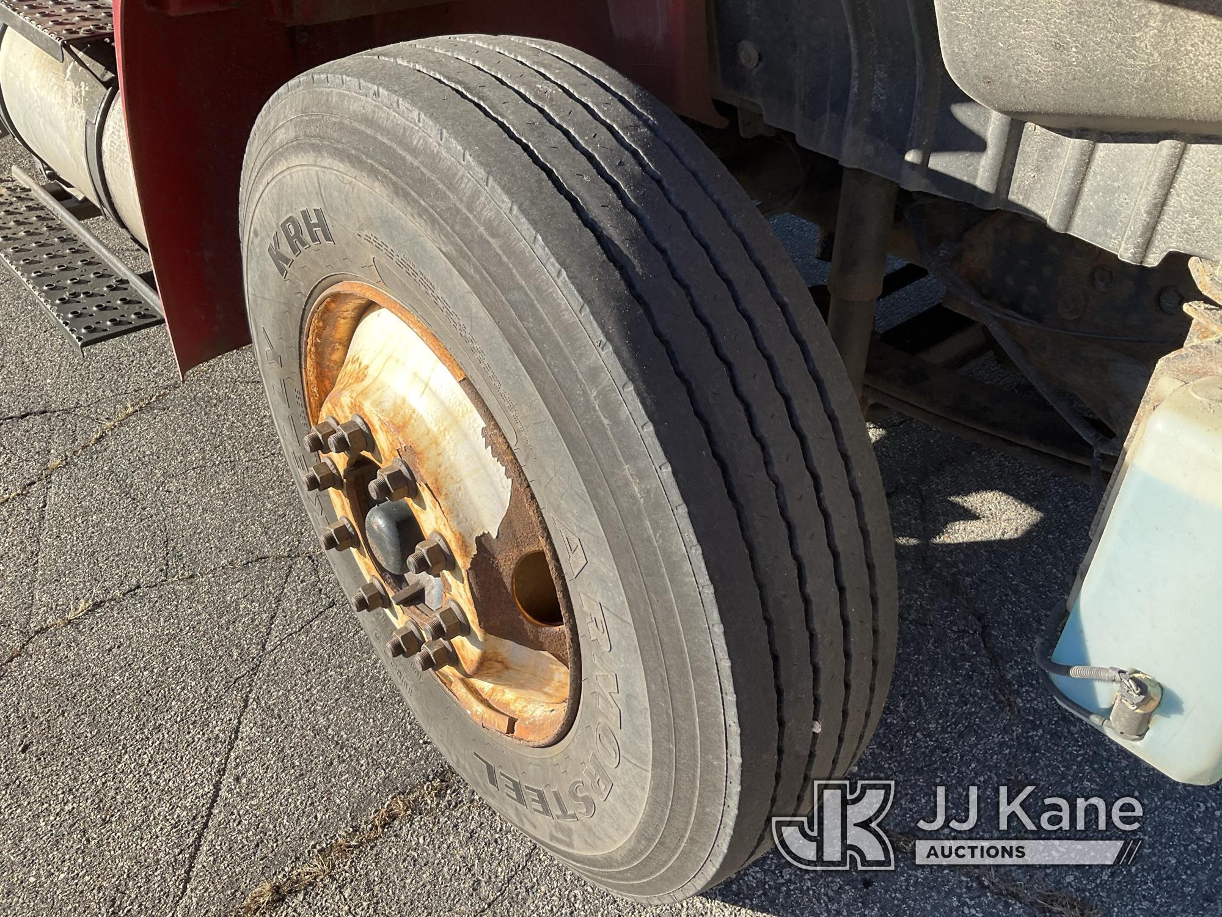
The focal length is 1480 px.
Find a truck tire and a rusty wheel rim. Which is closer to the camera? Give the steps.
Truck tire: at (595, 439), depth ≈ 145.7 cm
Rusty wheel rim: at (448, 508), depth ≈ 173.8 cm
Depths: 145.7 < 173.8
Answer: truck tire
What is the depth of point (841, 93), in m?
1.59
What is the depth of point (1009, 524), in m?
2.49
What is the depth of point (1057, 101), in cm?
135.5
